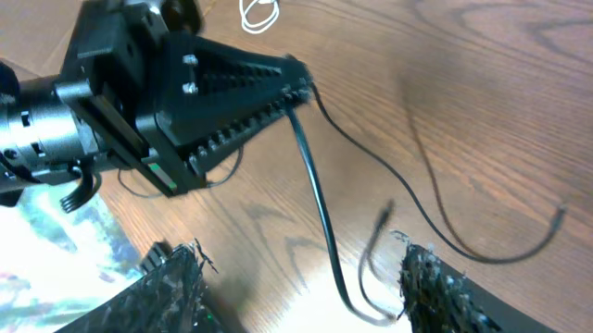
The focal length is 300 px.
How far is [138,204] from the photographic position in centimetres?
69.2

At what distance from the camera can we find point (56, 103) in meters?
0.143

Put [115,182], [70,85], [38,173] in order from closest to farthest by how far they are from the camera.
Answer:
[70,85], [38,173], [115,182]

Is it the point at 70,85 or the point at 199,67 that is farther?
the point at 199,67

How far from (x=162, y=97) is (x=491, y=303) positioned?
0.136 m

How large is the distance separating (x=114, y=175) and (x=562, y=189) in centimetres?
88.9

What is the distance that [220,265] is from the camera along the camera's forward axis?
539mm

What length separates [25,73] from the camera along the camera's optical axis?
2.062 feet

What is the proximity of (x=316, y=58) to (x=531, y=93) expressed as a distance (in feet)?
1.160

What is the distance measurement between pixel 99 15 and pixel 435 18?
52.7 centimetres

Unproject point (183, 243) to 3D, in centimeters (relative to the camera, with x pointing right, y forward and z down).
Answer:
(-21.7, 59.4, 15.6)

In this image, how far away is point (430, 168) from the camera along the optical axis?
0.431m

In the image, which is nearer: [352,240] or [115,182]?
[352,240]

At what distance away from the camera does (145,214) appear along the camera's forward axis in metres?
0.670

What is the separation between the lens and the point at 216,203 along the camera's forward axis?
58.9cm

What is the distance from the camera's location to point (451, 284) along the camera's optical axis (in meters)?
0.070

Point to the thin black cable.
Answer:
(320, 203)

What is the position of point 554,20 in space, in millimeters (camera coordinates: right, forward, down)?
(367, 420, -203)
